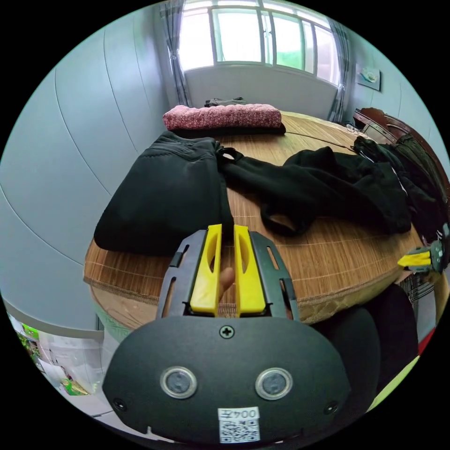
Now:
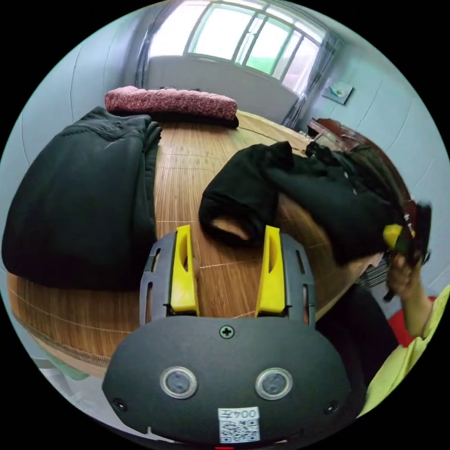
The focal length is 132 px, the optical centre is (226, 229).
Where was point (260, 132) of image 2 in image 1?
[306, 134]
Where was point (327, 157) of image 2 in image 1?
[374, 152]
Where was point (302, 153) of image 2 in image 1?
[350, 151]
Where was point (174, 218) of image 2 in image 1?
[243, 214]
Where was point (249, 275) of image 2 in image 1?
[294, 255]
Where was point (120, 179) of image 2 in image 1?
[209, 189]
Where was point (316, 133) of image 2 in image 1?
[363, 124]
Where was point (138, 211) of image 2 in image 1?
[223, 209]
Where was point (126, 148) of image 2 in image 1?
[206, 169]
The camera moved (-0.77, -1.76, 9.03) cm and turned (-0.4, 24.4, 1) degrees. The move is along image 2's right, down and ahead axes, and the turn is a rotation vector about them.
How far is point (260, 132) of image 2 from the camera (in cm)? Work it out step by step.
Match in image 1: (306, 134)
Lens distortion: too large to triangulate
Depth ≈ 63.3 cm
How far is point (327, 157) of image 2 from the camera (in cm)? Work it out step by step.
Match in image 1: (374, 152)
Lens distortion: too large to triangulate
Depth ≈ 67.8 cm
